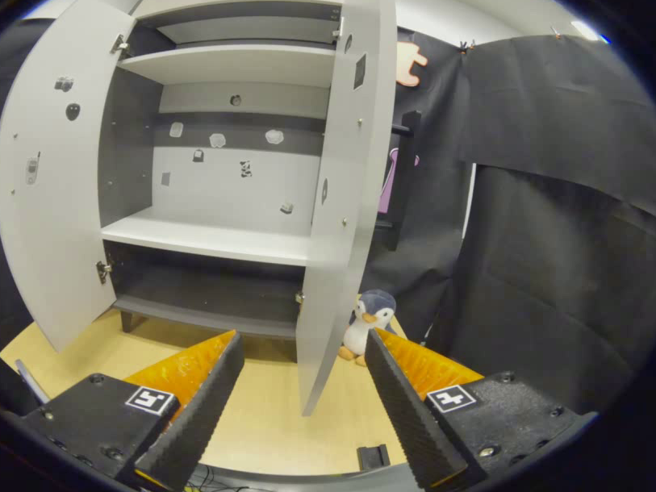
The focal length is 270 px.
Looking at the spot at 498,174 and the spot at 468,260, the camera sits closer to the spot at 498,174.
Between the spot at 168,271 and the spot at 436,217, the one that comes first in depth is the spot at 168,271.
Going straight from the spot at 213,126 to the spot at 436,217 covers thirty-eight inches.
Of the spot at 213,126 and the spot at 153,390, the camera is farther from the spot at 213,126.
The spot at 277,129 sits twenty-two inches from the camera.
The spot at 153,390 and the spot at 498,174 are forty-one inches apart.
